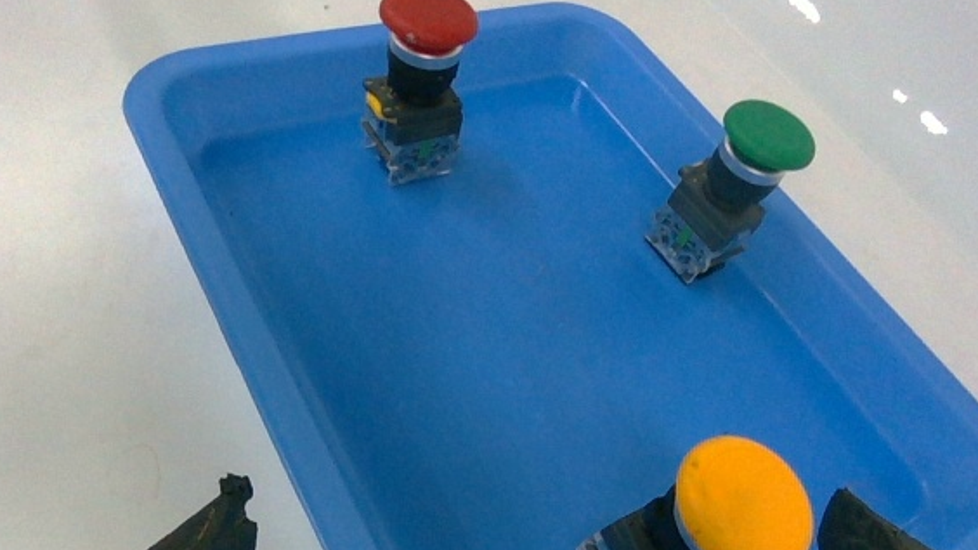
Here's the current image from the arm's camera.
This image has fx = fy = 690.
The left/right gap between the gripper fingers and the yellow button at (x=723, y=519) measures 52 mm right.
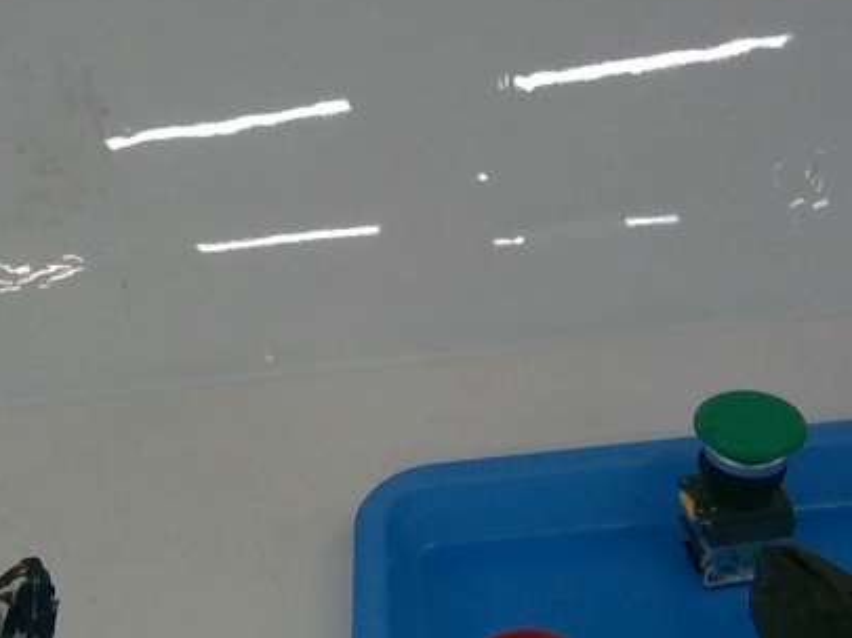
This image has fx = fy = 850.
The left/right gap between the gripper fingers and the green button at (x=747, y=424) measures 146 mm right.
